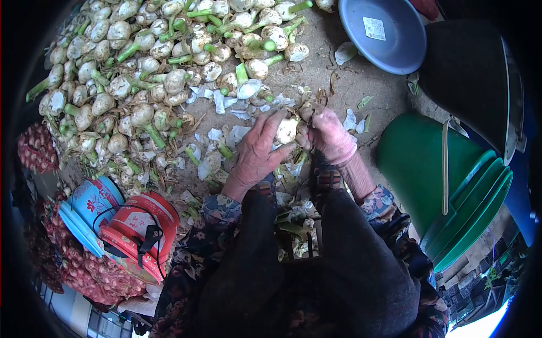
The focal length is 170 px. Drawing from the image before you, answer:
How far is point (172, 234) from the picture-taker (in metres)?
0.480

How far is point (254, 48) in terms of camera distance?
241 millimetres

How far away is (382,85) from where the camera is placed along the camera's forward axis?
330 millimetres

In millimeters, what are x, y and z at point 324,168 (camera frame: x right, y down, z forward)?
(124, -19, 421)

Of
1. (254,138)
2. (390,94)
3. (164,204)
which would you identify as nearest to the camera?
(254,138)

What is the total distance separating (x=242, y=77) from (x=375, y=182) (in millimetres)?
497

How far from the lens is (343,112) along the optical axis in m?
0.380

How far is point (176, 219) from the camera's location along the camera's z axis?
52.2 centimetres

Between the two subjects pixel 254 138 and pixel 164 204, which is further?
pixel 164 204

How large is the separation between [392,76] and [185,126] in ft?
1.714

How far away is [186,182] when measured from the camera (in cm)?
47.5

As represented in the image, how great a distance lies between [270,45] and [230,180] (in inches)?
9.33

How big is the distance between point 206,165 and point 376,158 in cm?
48.0

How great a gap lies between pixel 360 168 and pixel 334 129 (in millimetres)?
92

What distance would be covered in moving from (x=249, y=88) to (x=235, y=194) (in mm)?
209

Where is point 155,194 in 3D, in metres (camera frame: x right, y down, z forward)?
(-0.391, 0.060, 0.470)

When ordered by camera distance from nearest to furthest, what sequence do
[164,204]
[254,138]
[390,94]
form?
[254,138], [390,94], [164,204]

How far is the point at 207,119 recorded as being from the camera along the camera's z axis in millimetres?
382

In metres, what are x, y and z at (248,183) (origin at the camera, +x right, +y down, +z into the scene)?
(-0.043, 0.012, 0.283)

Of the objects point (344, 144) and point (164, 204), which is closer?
point (344, 144)

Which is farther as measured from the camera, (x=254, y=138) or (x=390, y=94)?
(x=390, y=94)

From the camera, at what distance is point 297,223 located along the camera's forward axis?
22.29 inches

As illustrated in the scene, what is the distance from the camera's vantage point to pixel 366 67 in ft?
1.008
